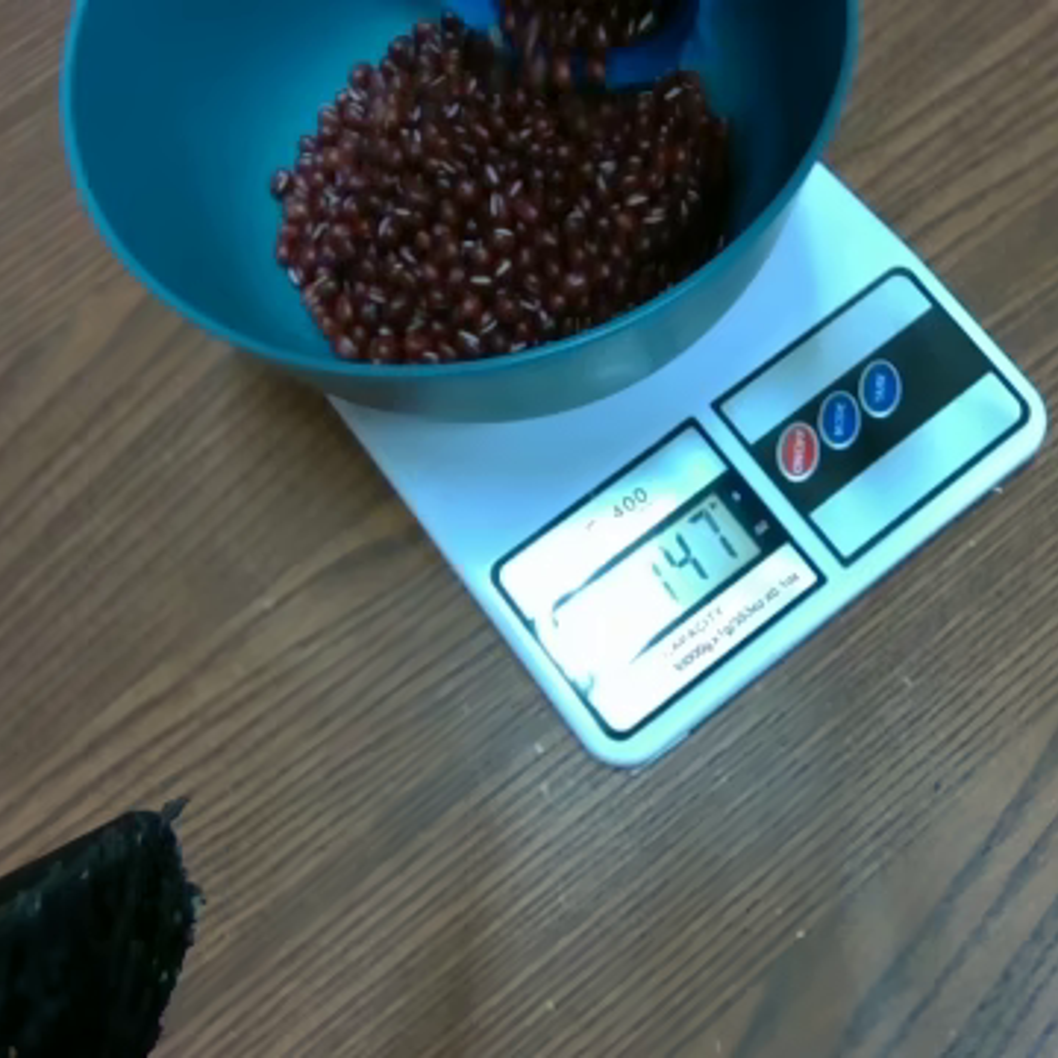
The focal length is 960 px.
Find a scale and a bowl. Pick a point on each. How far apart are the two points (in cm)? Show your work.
Scale: pixel (662, 524), depth ≈ 24.8 cm
Bowl: pixel (198, 83), depth ≈ 23.2 cm
Gap in the image plane ≈ 15.7 cm
Depth gap = 24.8 − 23.2 = 1.6 cm
Total distance = √(gap in the image plane² + depth gap²) = √(15.7² + 1.6²) = 15.8 cm
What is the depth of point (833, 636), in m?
0.254
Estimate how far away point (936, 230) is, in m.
0.290
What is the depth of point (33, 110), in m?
0.326
